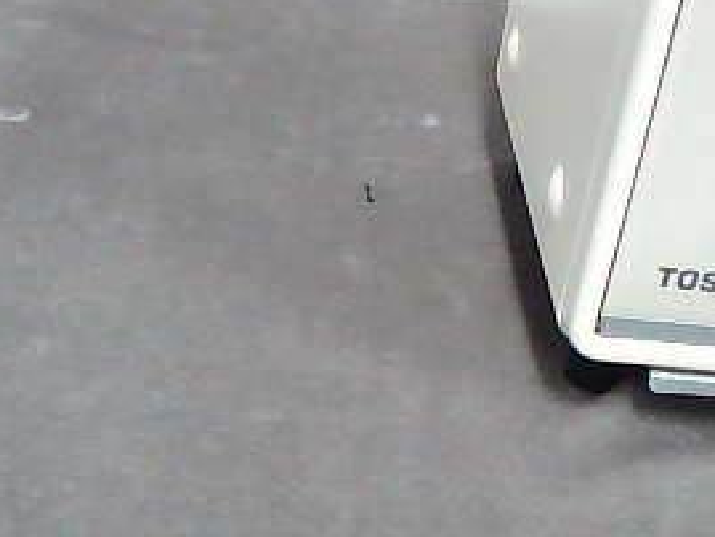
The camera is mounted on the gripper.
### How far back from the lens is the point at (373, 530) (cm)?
31.2

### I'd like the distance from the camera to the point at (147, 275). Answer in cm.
41.0

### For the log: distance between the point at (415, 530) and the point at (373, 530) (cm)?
1.1

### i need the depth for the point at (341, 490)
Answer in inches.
12.8

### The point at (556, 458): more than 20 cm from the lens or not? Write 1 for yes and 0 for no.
1

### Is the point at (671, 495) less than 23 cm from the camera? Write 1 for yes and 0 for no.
0

